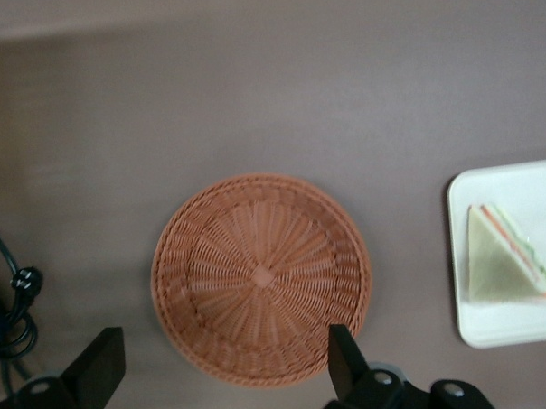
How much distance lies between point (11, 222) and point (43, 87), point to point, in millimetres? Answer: ~204 mm
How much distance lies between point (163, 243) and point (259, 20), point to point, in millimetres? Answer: ~339 mm
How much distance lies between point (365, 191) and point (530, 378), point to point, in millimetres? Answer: ~390 mm
